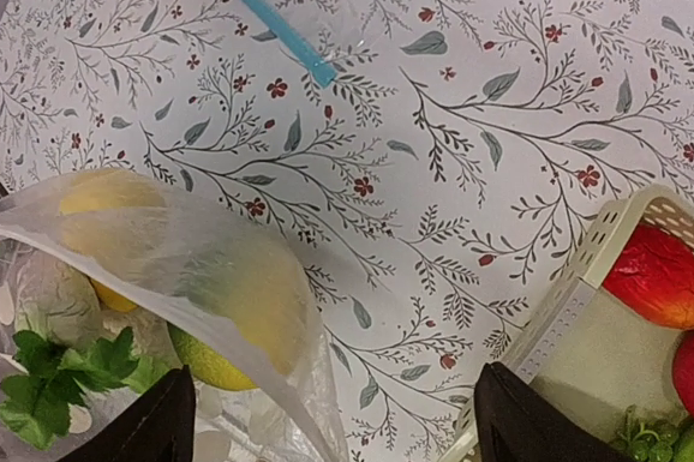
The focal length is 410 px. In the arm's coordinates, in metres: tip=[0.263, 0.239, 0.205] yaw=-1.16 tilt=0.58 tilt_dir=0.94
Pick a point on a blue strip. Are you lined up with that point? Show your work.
Blue strip: pixel (321, 69)
Going straight down, the gripper lands at: (421, 268)
Error right in the image ≈ -0.071 m
Error up in the image ≈ 0.151 m
Image right, in the arm's axes = (cos(yaw), sin(yaw)) = (cos(-1.16), sin(-1.16)) = (0.399, -0.917)
Image up, in the arm's axes = (-sin(yaw), cos(yaw)) = (0.917, 0.399)
Move = error right × image right + error up × image up = -0.071 × (0.399, -0.917) + 0.151 × (0.917, 0.399) = (0.110, 0.125) m
New position = tip + move = (0.263, 0.239) + (0.110, 0.125) = (0.373, 0.364) m
Length of the move = √(0.110² + 0.125²) = 0.167 m
Lined up (within 0.02 m)? 0.167 ≥ 0.02, so no
